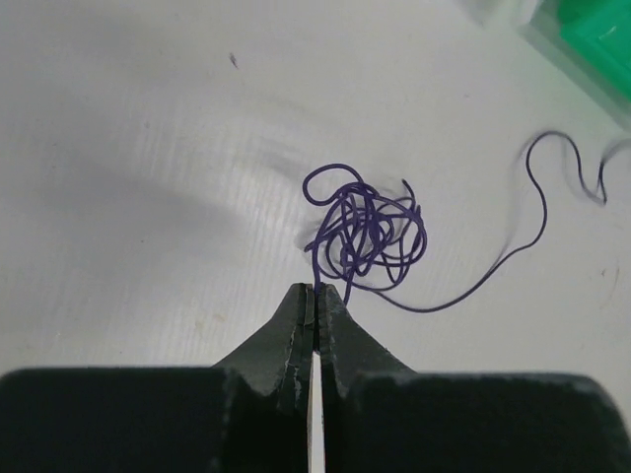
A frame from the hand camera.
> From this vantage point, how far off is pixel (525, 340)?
31.1 cm.
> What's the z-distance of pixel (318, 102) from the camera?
22.4 cm.
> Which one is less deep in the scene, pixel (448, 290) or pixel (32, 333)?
Pixel (32, 333).
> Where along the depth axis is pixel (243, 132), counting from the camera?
21.6 cm.
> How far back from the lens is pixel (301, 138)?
22.7 cm.
